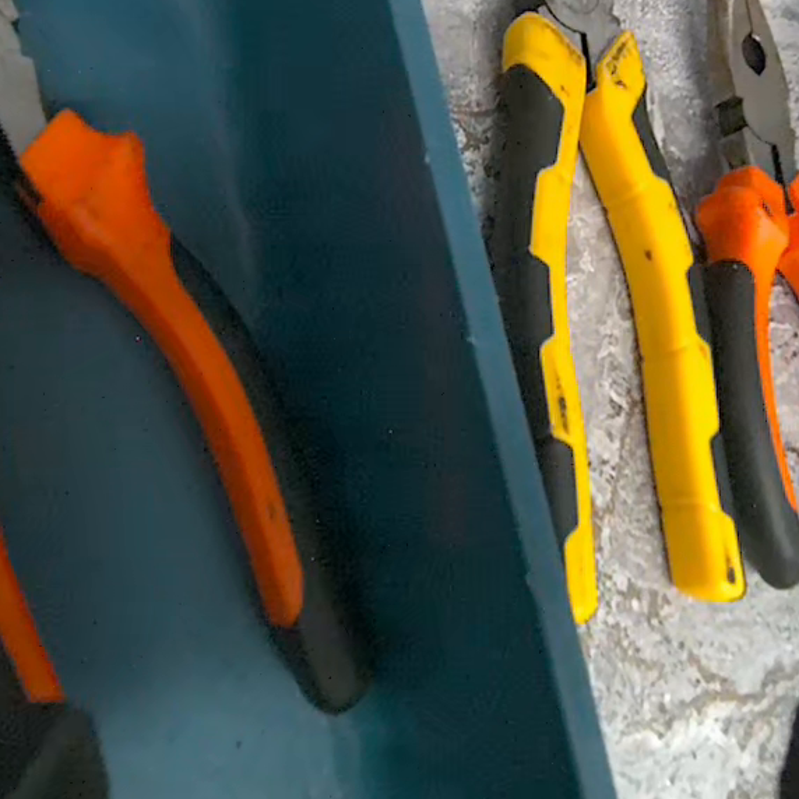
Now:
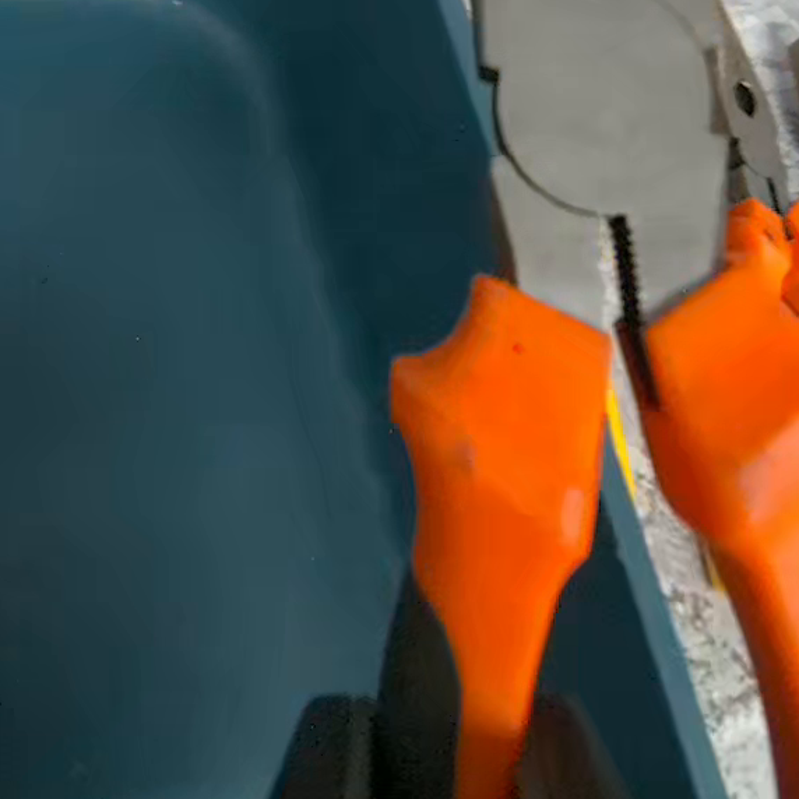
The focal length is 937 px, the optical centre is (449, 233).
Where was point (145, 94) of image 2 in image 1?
[71, 22]
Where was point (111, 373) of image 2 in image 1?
[11, 328]
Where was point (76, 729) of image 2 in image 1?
out of view
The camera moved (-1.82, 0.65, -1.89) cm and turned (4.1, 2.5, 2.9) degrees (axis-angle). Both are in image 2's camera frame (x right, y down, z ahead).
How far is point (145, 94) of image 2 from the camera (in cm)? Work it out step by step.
Same point in image 1: (71, 22)
Lens distortion: small, but non-square pixels can throw off triangulation
Depth: about 19.8 cm
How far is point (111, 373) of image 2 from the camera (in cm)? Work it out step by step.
Same point in image 1: (11, 328)
Lens distortion: small
With the camera's turn undone = (11, 328) rotated by (-4.1, -2.5, -2.9) degrees = (-38, 423)
Shift in x = -38 - 111 = -149 px
Pixels from centre = -38 - 449 = -487 px
Depth = (focal length * move right - pixels from centre * move ahead) / shift = (937 * (-1.82) - (-487) * (-1.89)) / (-149) = (-1705.34 - 920.43) / (-149) = -2625.77 / (-149) = 17.6 cm
